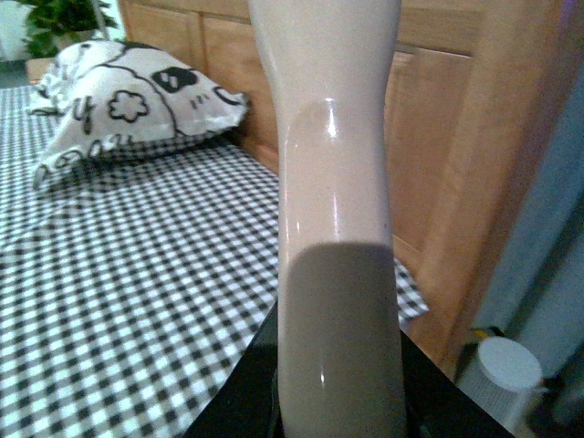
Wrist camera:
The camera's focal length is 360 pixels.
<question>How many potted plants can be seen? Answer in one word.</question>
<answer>One</answer>
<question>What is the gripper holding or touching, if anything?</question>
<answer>It appears to be holding a long, smooth, glossy beige object upright.</answer>
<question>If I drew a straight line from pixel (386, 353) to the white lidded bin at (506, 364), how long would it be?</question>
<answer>770 mm</answer>
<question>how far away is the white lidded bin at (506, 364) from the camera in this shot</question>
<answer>683 mm</answer>
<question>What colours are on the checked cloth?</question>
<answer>Black and white</answer>
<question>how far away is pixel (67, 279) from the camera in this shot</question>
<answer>450 mm</answer>
